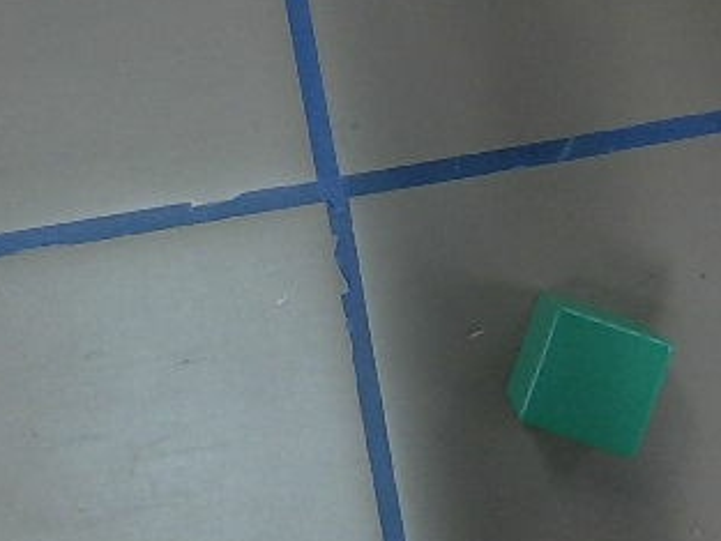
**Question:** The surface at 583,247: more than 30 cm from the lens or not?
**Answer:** yes

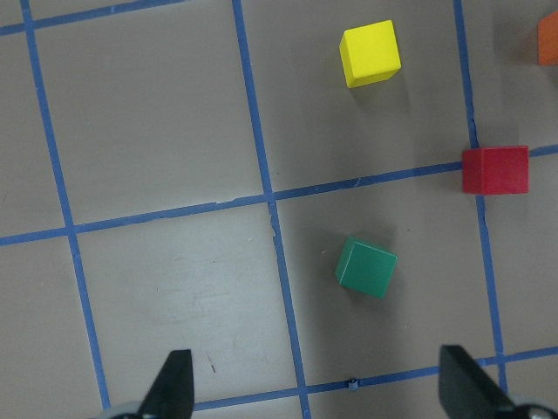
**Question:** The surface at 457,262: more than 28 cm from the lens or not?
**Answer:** yes

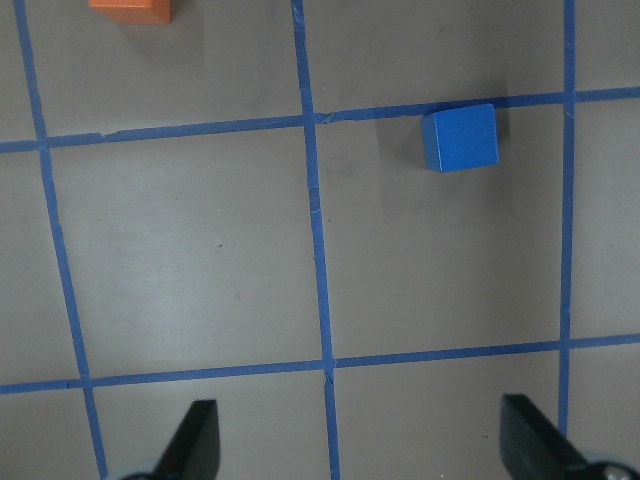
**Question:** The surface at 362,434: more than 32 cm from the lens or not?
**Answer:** yes

